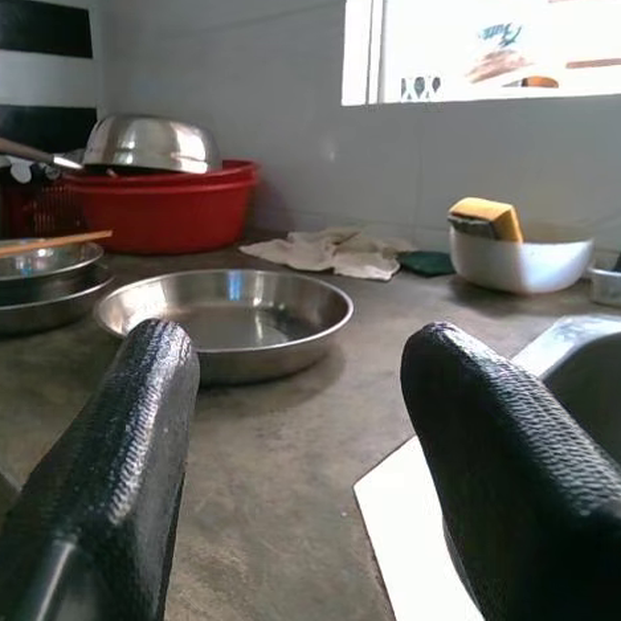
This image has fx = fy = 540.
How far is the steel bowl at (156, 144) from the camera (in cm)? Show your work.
Real size ≈ 17.6 cm
Edge pixels: (88, 144), (216, 144)
Size in pixels = 216 − 88 = 128 px
Distance from the camera = focal length × real size / size in pixels = 540 × 17.6 / 128 = 74.2 cm
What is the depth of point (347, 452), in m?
0.28
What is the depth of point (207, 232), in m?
0.74
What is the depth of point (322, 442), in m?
0.28
